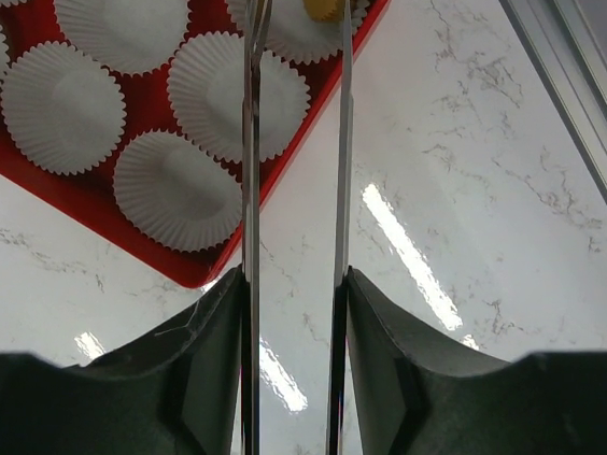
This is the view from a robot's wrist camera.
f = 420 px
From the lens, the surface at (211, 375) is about 8.8 cm away.
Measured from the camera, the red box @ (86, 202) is 23.4 cm away.
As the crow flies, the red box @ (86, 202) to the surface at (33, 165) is 4.4 cm.
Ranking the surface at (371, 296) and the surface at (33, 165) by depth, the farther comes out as the surface at (33, 165).
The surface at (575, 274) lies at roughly 27.1 cm from the camera.
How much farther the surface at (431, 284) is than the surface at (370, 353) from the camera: 18.4 cm.
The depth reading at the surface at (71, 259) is 28.9 cm.
